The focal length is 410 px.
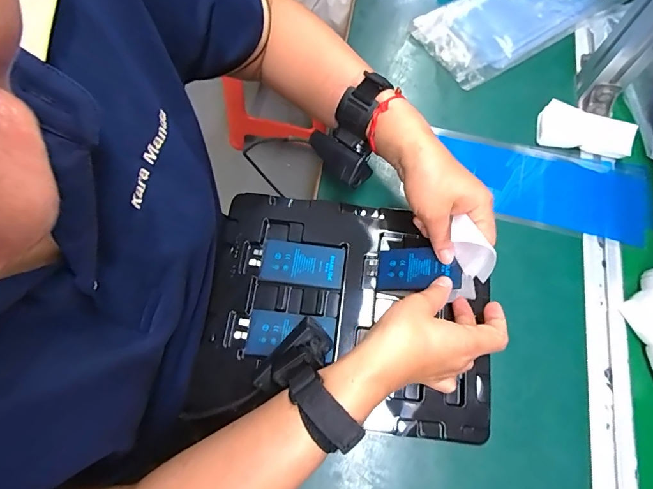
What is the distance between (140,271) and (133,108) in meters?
0.099

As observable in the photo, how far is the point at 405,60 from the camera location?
0.520 m

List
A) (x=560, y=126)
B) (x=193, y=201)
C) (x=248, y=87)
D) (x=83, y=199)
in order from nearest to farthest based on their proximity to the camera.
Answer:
(x=83, y=199) < (x=193, y=201) < (x=560, y=126) < (x=248, y=87)

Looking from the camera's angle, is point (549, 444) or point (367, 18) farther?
point (367, 18)

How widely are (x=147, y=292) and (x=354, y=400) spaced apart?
0.158 m

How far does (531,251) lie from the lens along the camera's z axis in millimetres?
431

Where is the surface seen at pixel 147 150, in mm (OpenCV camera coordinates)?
(-112, -59, 260)

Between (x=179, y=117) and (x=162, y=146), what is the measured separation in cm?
3.3

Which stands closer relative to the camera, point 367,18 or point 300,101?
point 300,101

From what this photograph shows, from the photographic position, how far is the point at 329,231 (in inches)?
16.84

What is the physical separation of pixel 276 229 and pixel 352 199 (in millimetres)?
89

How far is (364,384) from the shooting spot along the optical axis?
0.947ft

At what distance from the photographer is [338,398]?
0.939 feet

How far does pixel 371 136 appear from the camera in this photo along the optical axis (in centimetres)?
37.4

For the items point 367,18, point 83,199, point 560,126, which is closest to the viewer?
point 83,199

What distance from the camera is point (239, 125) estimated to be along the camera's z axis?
3.698 feet

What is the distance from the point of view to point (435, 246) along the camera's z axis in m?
0.378

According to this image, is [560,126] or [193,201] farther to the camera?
[560,126]

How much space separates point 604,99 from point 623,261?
195 mm

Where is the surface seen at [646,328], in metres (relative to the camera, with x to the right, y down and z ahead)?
(0.314, 0.082, 0.386)

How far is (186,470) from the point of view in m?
0.289

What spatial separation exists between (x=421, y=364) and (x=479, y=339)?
5.7 centimetres

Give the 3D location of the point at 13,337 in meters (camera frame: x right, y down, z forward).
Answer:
(-0.149, 0.044, 0.200)
